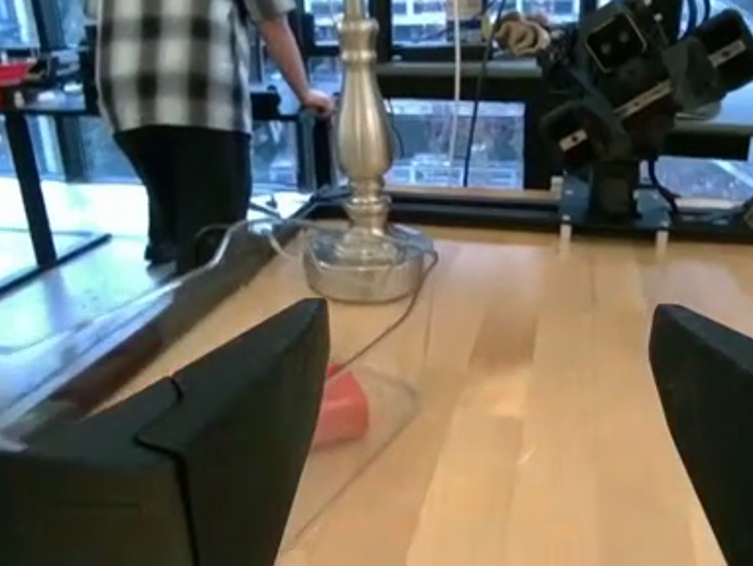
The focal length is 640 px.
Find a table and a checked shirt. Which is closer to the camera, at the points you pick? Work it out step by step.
Table: pixel (481, 428), depth: about 41.6 cm
Checked shirt: pixel (188, 54), depth: about 169.2 cm
Compare the depths: 41.6 < 169.2
Closer: table
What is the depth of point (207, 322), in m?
0.559
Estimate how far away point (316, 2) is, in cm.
296.2
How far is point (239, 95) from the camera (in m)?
1.814
